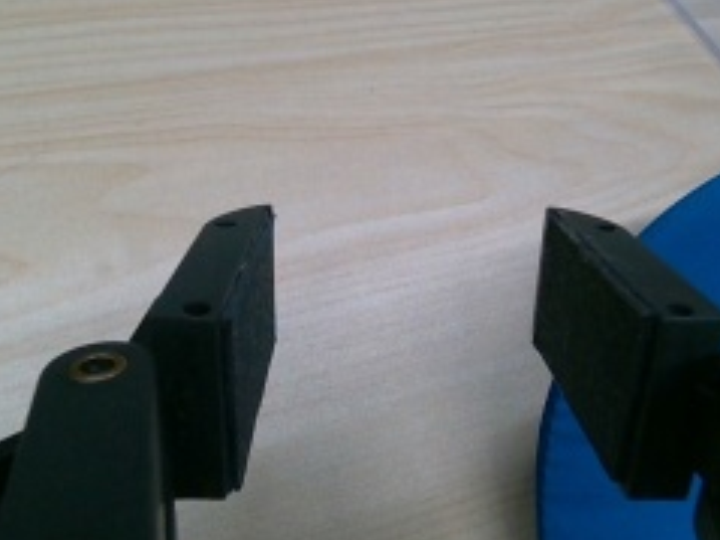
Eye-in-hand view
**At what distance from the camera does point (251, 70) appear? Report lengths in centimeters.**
18.7 centimetres

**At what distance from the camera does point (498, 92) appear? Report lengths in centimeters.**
19.7 centimetres

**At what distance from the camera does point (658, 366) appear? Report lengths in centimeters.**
7.7 centimetres

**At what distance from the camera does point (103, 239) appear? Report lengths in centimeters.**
15.1 centimetres

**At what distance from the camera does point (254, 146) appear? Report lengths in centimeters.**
17.2 centimetres

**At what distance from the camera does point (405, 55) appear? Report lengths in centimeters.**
20.0 centimetres

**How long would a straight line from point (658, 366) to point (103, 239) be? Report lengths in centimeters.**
12.1 centimetres

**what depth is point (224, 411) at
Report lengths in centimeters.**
7.9 centimetres

